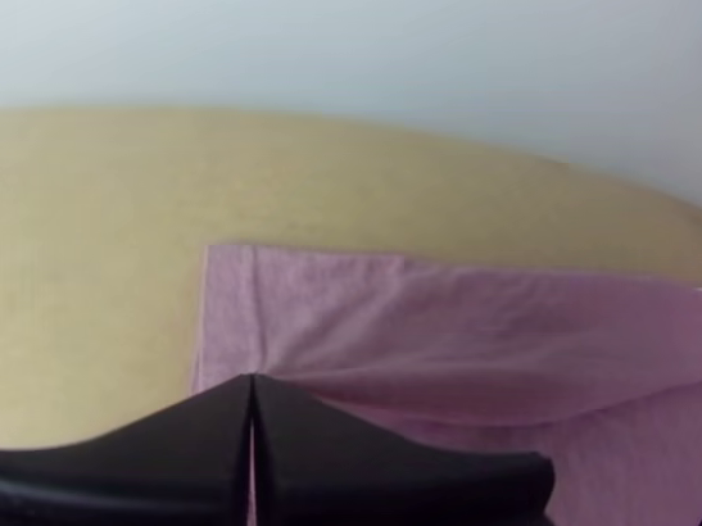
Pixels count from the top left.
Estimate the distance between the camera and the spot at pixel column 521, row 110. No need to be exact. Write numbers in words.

fifty centimetres

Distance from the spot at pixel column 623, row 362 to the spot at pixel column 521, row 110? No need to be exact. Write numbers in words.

thirty-seven centimetres

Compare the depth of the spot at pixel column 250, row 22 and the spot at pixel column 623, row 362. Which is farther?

the spot at pixel column 250, row 22

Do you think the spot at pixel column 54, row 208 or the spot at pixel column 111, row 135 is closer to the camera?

the spot at pixel column 54, row 208

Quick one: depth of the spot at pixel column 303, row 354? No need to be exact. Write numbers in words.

nineteen centimetres

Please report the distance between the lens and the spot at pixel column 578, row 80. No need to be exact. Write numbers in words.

forty-eight centimetres

